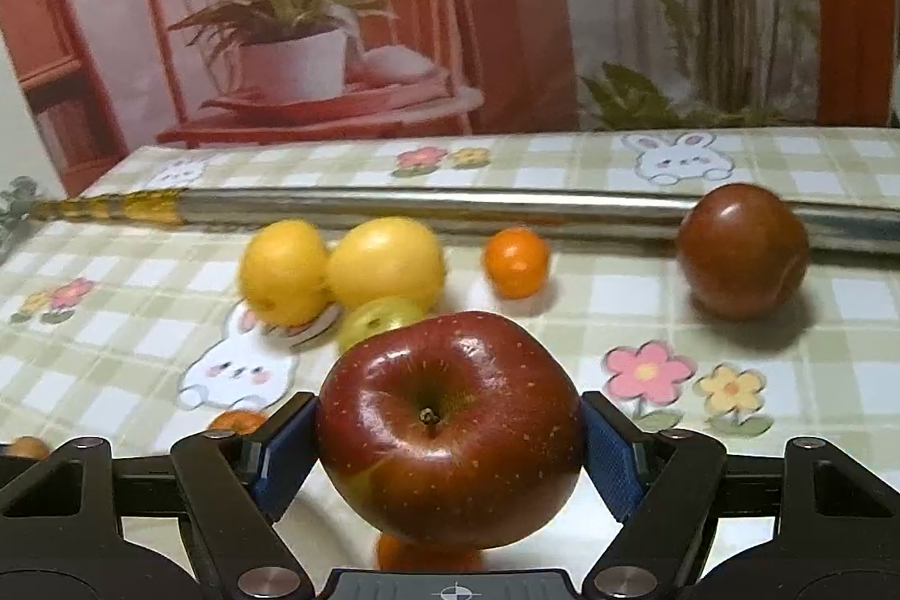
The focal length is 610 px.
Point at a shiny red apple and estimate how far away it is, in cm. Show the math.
Position in the image: (448, 426)
Edge pixels: (341, 496), (568, 378)
Size in the image = sqrt((568 - 341)^2 + (496 - 378)^2) = 256 px
True size: about 5.4 cm
Depth = focal length * true size / size in the image = 610 * 5.4 / 256 = 12.9 cm
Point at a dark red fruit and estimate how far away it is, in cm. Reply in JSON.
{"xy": [742, 252], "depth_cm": 24.8}
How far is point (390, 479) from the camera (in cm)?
11.2
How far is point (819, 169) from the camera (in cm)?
37.5
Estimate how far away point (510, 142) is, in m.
0.489
